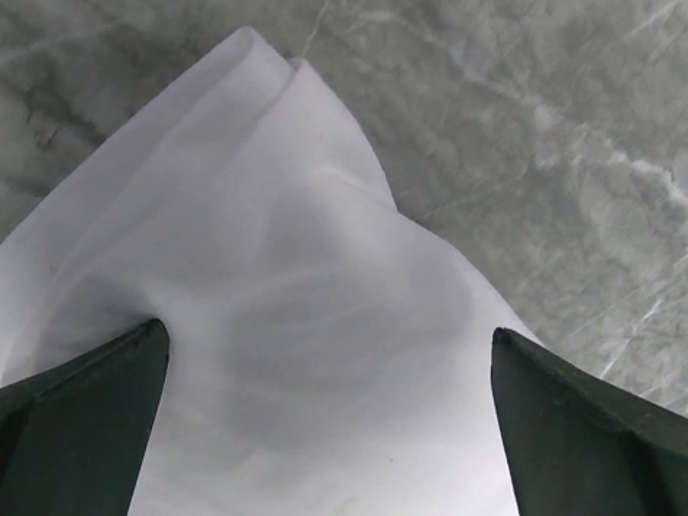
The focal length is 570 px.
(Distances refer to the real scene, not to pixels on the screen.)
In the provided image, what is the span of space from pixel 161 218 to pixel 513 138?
3.97 inches

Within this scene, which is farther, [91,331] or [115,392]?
[91,331]

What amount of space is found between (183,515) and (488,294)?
118mm

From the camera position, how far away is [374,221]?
15.4cm

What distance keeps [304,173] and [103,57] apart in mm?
51

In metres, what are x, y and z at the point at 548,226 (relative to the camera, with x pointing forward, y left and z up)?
(0.185, -0.067, 0.010)

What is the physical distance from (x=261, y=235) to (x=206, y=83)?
0.038 m

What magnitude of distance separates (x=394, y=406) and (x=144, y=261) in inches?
3.56

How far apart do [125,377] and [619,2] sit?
6.38 inches

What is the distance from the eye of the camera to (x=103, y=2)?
11.7 centimetres

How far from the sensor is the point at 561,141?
0.172m

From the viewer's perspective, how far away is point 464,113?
15.6 cm

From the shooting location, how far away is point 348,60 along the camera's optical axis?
0.457 feet

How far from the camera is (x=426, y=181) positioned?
0.162m

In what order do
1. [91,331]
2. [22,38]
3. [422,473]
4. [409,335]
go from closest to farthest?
[22,38], [91,331], [409,335], [422,473]

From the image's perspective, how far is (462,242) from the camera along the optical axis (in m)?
0.175

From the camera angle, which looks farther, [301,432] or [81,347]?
[301,432]

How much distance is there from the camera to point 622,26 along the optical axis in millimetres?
162

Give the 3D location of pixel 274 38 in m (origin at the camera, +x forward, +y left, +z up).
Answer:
(0.131, 0.016, 0.050)

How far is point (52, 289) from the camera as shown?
0.133m

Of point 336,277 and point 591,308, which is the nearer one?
point 336,277

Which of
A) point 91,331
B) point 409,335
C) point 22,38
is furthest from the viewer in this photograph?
point 409,335

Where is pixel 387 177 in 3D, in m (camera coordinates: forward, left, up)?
(0.157, -0.012, 0.022)
